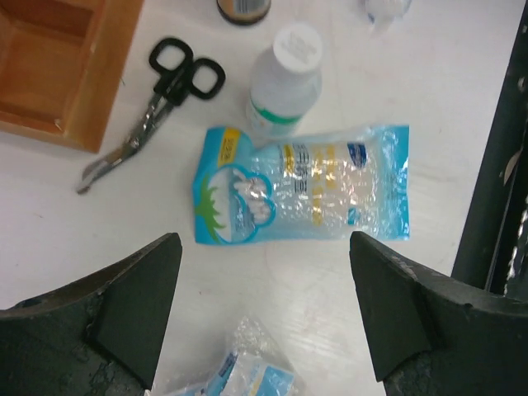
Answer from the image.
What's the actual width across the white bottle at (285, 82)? 43 mm wide.
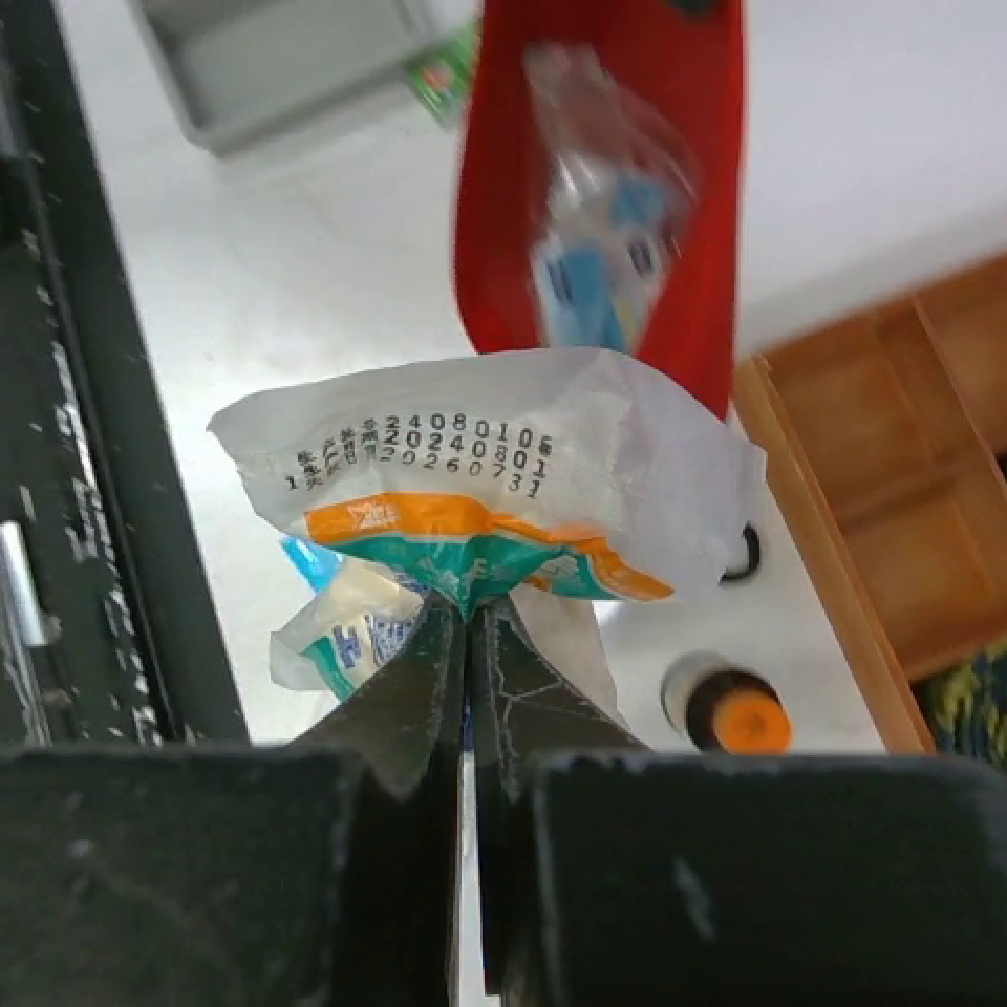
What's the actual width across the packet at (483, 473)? 36 mm wide.
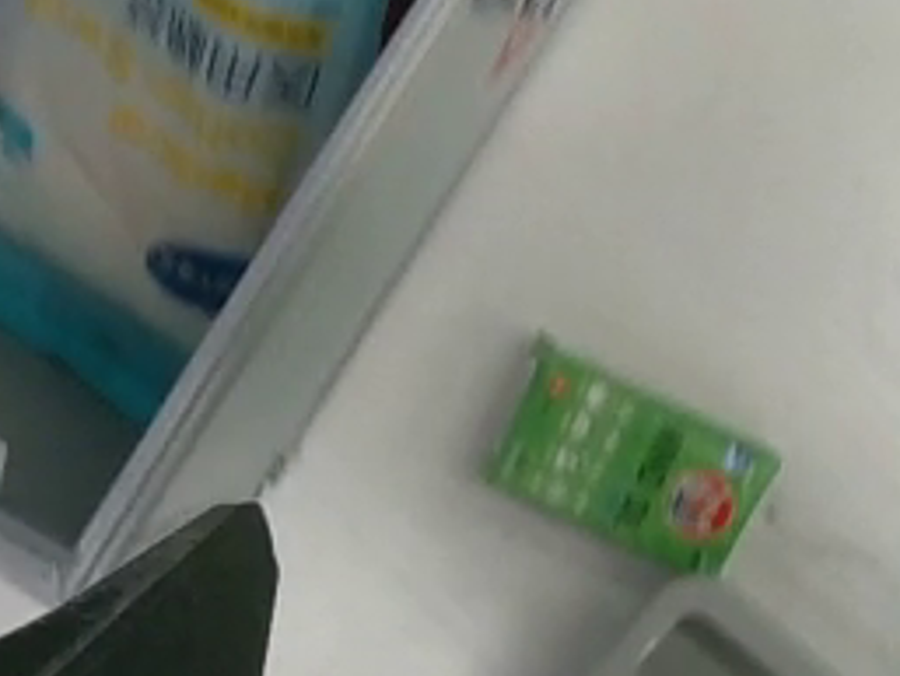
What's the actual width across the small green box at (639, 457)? 33 mm wide.
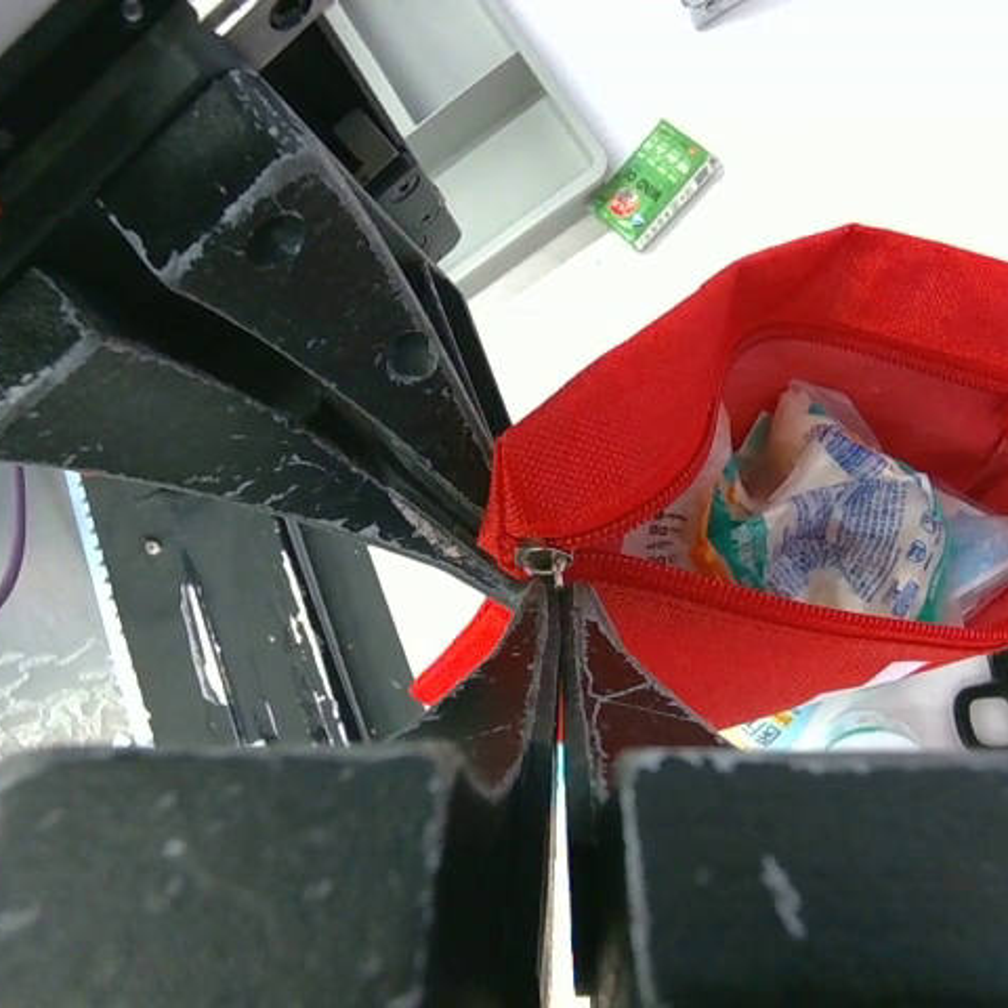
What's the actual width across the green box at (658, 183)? 38 mm wide.
